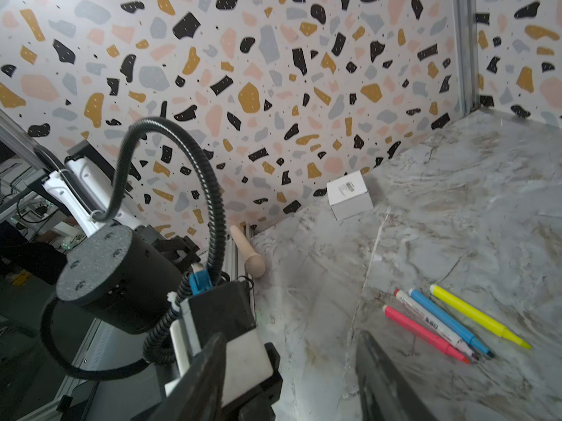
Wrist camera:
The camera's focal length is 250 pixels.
(1) Which direction and how far sideways to align the fingertips with the light blue pen at (414, 294) in centimeters? Reply in plain English.
Solution: The arm's lateral step to align the jaws with the light blue pen at (414, 294) is 19.4 cm right.
(2) What's the distance from my viewpoint to the light blue pen at (414, 294) in centimeters? Reply in plain English.
Solution: In camera coordinates, the light blue pen at (414, 294) has a depth of 40.0 cm.
